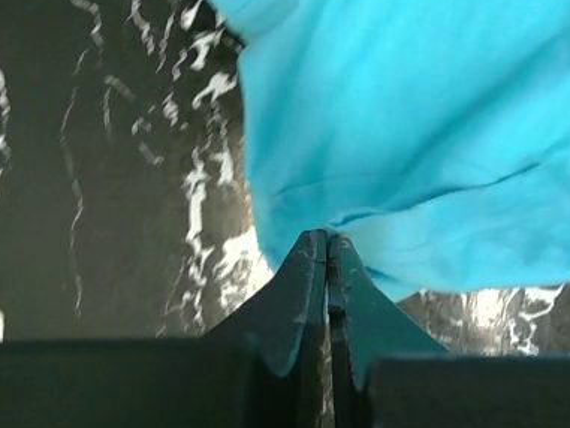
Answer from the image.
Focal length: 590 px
Query: So how far is the spot at pixel column 92, row 151 from the spot at pixel column 244, row 253?
[a] 8.9 cm
[b] 4.4 cm
Result: a
Query: Say how far the spot at pixel column 370, row 183 is from the spot at pixel column 178, row 153.
[a] 17.2 cm
[b] 5.1 cm
[c] 31.6 cm
[d] 9.3 cm
Result: d
Query: From this vantage point, how far off is the spot at pixel column 3, row 153?
[a] 139.9 cm
[b] 29.8 cm
[c] 64.6 cm
Result: b
Query: Judge whether the spot at pixel column 370, row 183 lies more than 20 cm away from the camera.
[a] No
[b] Yes
Result: b
